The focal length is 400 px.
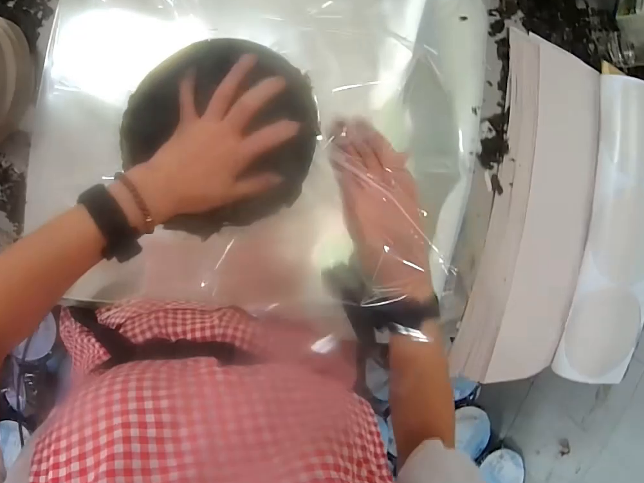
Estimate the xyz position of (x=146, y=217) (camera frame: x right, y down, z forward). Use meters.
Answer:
(-0.137, -0.018, 0.288)

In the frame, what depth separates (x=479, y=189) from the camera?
0.50 metres

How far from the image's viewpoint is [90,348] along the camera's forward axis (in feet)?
1.15

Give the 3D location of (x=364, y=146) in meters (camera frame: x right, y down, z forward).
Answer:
(0.045, -0.096, 0.398)

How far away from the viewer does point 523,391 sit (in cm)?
89.3

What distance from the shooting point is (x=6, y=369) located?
65.1 cm

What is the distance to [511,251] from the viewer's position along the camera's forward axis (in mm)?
510

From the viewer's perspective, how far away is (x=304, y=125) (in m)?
0.34

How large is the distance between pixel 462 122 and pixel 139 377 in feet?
1.51

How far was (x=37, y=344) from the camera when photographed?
2.137ft

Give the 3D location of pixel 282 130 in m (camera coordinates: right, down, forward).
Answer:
(-0.033, -0.096, 0.335)

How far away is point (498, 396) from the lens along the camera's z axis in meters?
0.96

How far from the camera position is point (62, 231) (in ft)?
0.82
